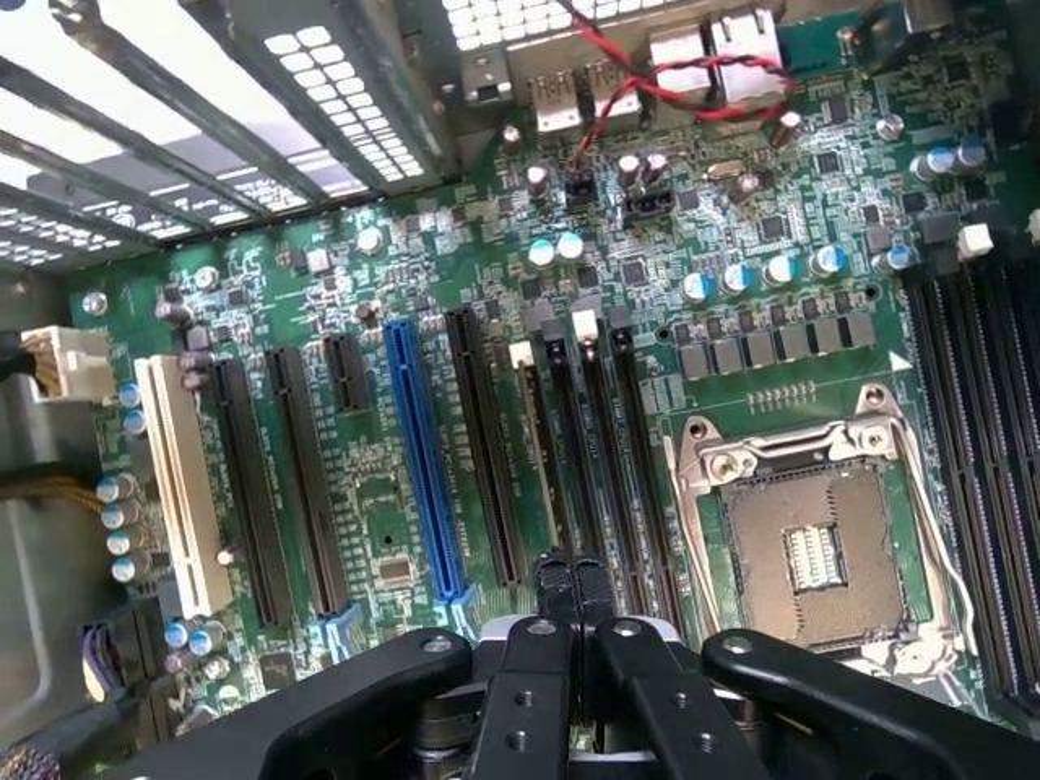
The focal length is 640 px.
* **range the ram located at <543, 452> to the empty CPU socket located at <803, 543> (cm):** 8.8
* **object width the empty CPU socket located at <803, 543> (cm):** 4.8
